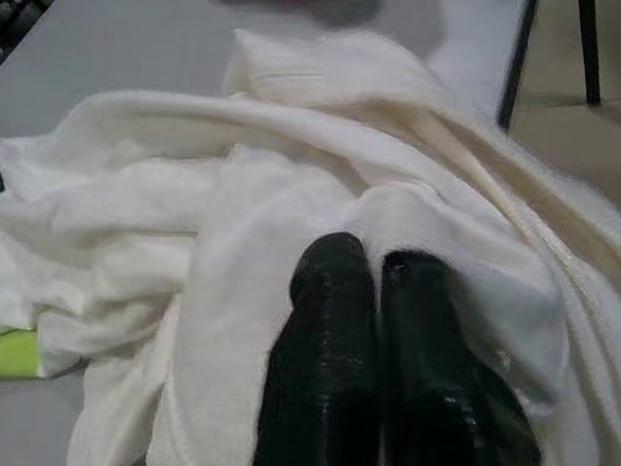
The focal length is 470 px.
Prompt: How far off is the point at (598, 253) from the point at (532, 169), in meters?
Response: 0.027 meters

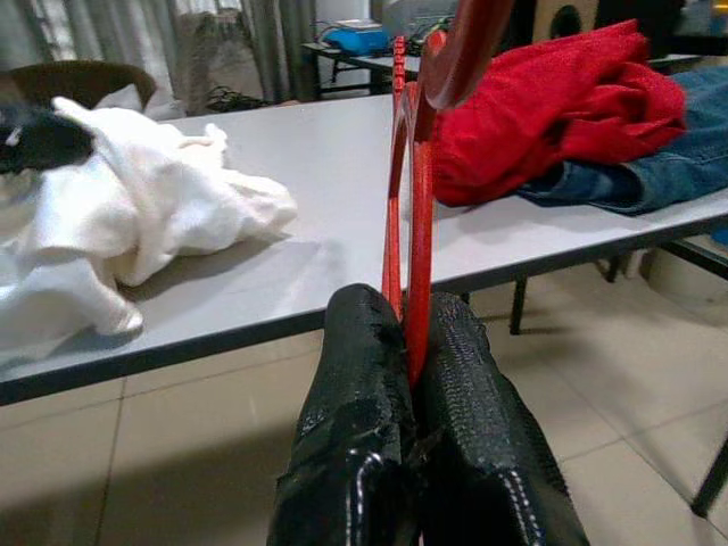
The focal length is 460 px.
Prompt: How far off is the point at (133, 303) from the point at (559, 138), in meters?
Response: 0.361 meters

